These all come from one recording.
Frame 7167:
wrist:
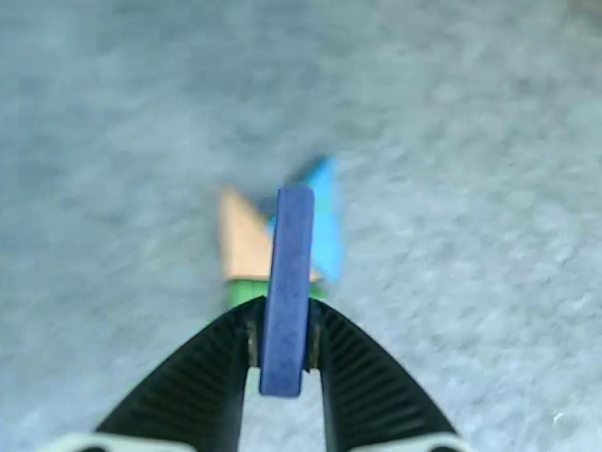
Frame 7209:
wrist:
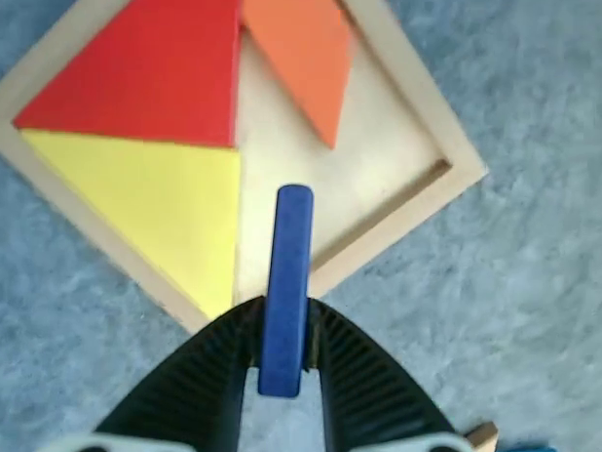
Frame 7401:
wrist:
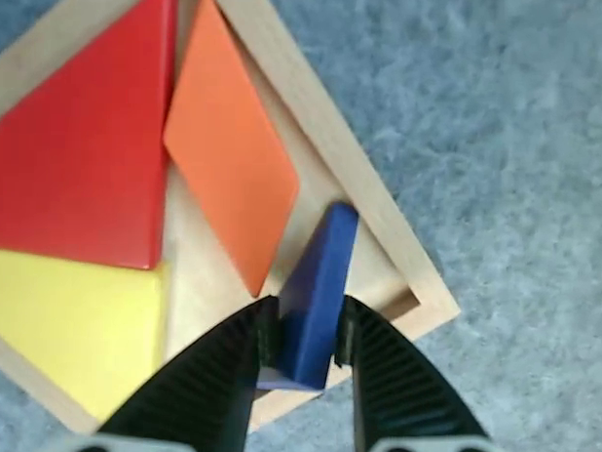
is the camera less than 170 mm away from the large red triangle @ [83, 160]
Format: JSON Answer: {"answer": true}
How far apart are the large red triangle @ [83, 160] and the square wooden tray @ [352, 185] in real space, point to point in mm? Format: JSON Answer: {"answer_mm": 66}
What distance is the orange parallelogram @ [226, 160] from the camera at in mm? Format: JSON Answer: {"answer_mm": 108}
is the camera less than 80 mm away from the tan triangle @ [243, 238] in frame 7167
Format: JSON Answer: {"answer": false}
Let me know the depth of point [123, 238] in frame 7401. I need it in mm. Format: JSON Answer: {"answer_mm": 114}
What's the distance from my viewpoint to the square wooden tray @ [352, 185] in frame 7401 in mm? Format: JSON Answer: {"answer_mm": 114}
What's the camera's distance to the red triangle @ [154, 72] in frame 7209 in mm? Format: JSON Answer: {"answer_mm": 135}
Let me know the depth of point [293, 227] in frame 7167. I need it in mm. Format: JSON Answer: {"answer_mm": 106}
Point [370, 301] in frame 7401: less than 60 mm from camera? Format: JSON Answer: {"answer": false}
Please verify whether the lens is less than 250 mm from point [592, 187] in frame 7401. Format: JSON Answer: {"answer": true}
